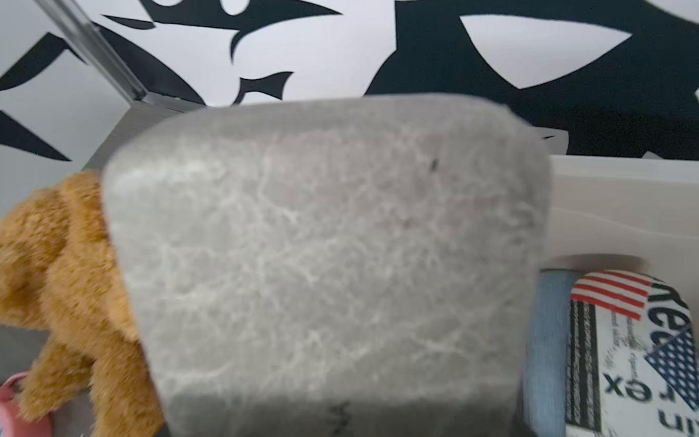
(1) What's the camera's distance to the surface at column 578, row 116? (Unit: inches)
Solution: ~12.2 inches.
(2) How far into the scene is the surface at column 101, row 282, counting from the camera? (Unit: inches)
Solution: ~12.6 inches.
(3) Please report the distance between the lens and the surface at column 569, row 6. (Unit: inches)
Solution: ~9.5 inches.
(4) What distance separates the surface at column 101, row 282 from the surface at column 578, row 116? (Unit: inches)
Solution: ~17.9 inches.
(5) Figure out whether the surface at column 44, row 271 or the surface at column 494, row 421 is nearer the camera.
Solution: The surface at column 494, row 421.
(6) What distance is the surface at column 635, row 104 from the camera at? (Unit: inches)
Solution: ~11.0 inches.
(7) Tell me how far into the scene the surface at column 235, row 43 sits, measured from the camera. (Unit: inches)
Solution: ~16.4 inches.
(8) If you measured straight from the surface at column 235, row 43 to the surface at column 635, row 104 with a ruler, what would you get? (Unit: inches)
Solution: ~16.3 inches.
